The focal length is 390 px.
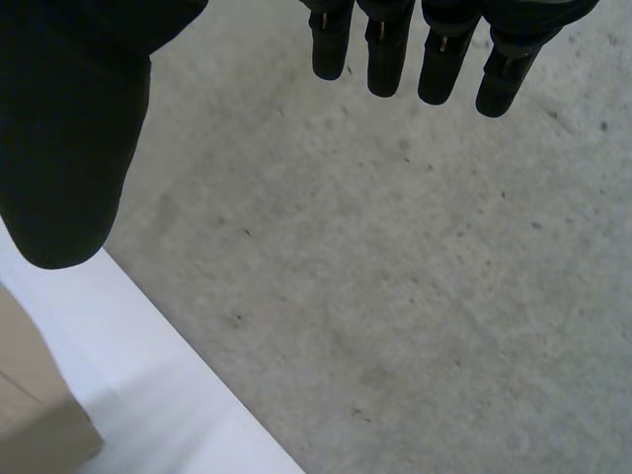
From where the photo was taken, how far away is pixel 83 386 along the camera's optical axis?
0.334 m

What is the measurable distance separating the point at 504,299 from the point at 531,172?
169mm

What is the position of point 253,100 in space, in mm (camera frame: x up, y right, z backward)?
(188, -83, -547)

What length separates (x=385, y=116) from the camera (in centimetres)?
52.5

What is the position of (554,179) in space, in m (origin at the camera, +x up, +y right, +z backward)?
(0.070, 0.312, -0.497)

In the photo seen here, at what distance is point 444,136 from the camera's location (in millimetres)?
515

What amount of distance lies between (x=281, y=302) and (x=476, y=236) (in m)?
0.272

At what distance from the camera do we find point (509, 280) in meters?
0.499

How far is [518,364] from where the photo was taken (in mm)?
493

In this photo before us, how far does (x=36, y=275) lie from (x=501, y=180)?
1.817ft

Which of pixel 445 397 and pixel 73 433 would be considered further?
pixel 445 397

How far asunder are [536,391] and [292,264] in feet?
1.156

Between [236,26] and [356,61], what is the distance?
0.596ft

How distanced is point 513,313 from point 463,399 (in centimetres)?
12.8

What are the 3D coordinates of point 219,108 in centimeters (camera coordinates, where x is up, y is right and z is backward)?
(17.9, -13.2, -55.2)

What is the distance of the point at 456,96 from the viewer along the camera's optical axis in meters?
0.515

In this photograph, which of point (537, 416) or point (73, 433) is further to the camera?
point (537, 416)

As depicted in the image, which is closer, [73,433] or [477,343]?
[73,433]

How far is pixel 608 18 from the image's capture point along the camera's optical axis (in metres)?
0.498

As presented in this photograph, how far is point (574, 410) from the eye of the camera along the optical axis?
0.483m

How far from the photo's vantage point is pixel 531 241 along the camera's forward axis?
0.498 metres
